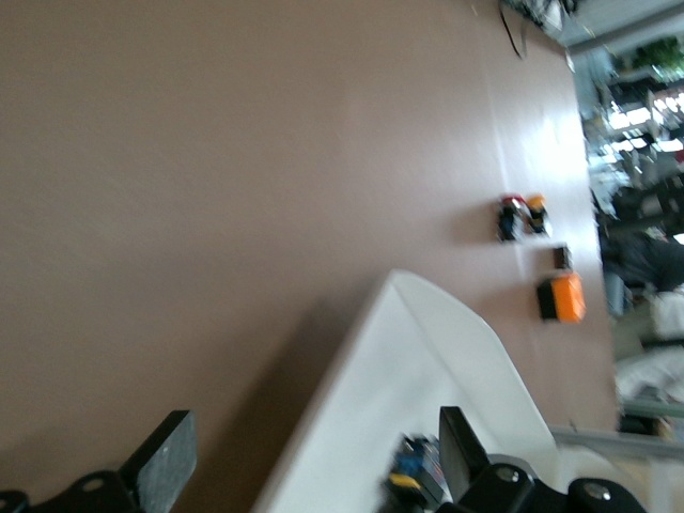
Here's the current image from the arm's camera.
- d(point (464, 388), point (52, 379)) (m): 0.345
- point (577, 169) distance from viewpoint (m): 1.237
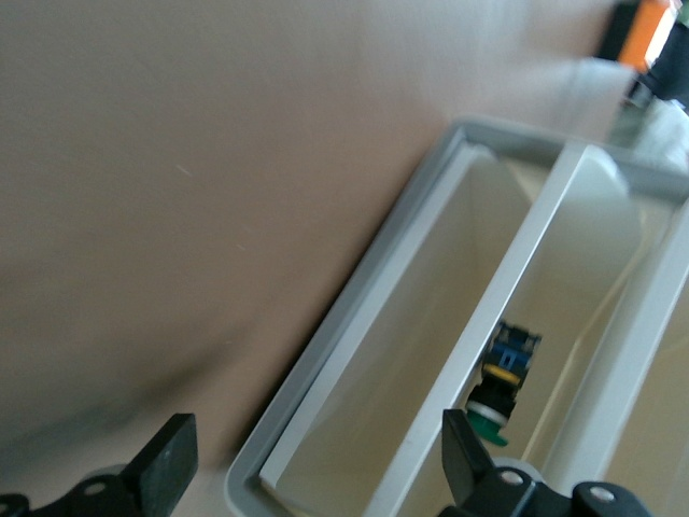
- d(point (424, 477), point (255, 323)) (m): 0.116
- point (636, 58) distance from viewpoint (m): 0.605
